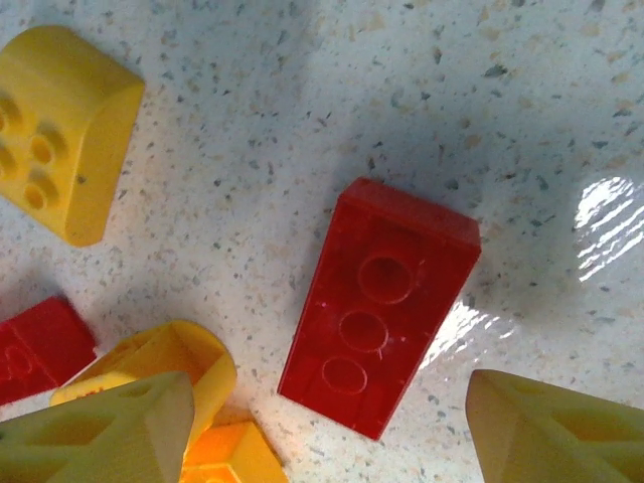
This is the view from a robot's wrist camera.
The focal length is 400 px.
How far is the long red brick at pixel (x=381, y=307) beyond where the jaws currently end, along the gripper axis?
10 mm.

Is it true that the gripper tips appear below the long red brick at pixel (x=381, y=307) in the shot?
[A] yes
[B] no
A

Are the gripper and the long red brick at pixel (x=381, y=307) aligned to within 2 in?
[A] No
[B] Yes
B

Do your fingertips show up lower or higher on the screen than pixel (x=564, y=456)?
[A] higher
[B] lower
A

